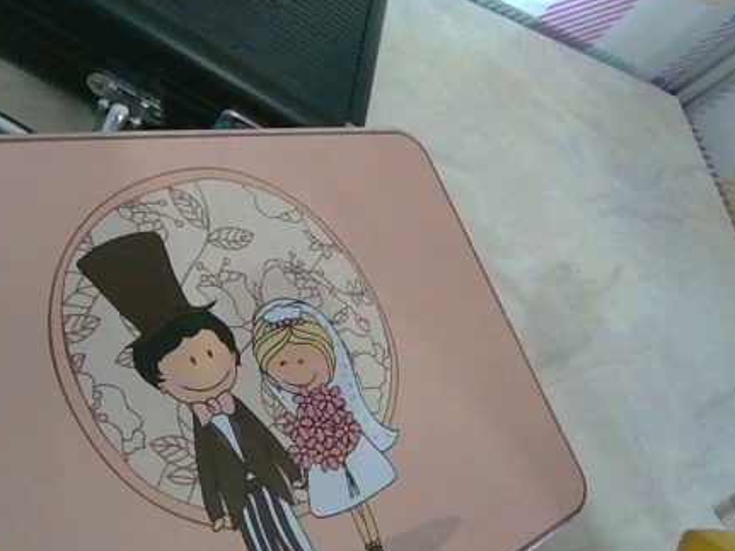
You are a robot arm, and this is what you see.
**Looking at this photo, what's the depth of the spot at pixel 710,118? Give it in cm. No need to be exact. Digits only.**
81

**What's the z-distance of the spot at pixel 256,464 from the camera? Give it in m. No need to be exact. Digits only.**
0.19

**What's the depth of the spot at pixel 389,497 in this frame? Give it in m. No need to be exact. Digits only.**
0.21

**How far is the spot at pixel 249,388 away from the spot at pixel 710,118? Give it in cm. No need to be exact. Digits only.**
78

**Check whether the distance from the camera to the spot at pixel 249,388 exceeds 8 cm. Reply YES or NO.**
YES.

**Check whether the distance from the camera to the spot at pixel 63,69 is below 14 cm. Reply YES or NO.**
NO.

